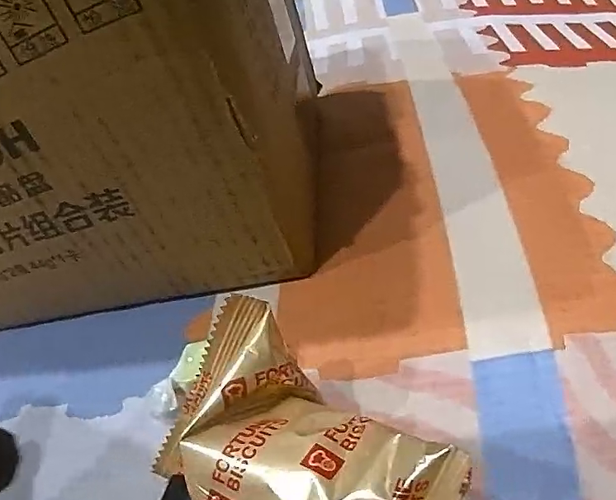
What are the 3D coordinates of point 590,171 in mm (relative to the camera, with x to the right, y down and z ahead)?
(117, -38, 189)

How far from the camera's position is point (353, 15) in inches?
14.61

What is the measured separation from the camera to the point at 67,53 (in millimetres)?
114

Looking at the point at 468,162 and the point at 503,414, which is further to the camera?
the point at 468,162

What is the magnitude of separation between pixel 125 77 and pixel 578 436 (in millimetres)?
152

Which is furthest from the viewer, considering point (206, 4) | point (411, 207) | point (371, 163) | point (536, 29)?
point (536, 29)

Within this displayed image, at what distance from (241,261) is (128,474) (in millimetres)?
81

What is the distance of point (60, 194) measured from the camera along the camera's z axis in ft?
0.493

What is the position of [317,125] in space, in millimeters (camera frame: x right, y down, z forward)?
(5, -62, 249)

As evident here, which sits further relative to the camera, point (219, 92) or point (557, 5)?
point (557, 5)

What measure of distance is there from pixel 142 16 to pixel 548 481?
0.501ft

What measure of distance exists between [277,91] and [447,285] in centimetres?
8.5

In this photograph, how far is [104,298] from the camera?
192 millimetres

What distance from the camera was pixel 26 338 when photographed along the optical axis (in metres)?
0.205

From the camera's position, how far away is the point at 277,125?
16.0cm

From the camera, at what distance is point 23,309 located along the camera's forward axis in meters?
0.199

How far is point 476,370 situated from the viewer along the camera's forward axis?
0.140 m

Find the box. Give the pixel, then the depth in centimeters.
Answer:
(64, 153), 13.9 centimeters
